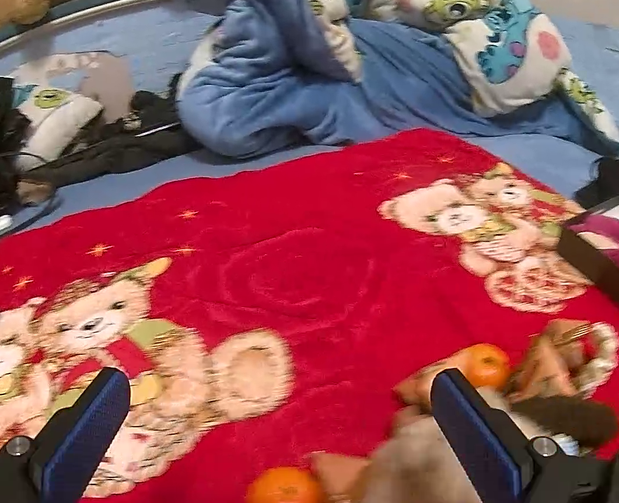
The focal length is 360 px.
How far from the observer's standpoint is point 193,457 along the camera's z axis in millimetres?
192

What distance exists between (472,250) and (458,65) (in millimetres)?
678

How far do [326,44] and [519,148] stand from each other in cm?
48.9

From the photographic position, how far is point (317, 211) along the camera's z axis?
471 millimetres

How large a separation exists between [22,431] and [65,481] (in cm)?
22.6

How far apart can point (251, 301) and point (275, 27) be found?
1.962ft

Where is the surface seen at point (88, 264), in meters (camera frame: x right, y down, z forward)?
(-0.277, 0.015, 0.387)

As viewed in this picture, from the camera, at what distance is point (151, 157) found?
2.510ft

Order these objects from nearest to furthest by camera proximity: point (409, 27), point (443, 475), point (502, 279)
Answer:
point (443, 475) < point (502, 279) < point (409, 27)

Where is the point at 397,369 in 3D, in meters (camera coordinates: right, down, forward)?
(0.068, 0.088, 0.255)

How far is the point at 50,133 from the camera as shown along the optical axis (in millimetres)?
760

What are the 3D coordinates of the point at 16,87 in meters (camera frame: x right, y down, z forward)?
(-0.918, -0.545, 0.759)

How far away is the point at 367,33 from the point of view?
0.78 metres

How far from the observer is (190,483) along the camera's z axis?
17.5 centimetres

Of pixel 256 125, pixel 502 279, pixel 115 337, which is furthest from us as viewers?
pixel 256 125

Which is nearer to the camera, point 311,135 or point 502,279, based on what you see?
point 502,279

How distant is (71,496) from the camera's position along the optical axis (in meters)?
0.06

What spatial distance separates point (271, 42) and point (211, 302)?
0.58 meters

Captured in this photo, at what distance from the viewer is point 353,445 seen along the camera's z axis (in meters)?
0.20

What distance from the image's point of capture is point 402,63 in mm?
782

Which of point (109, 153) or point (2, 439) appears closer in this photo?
point (2, 439)

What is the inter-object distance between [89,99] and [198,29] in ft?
1.35

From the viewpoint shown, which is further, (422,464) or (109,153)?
(109,153)
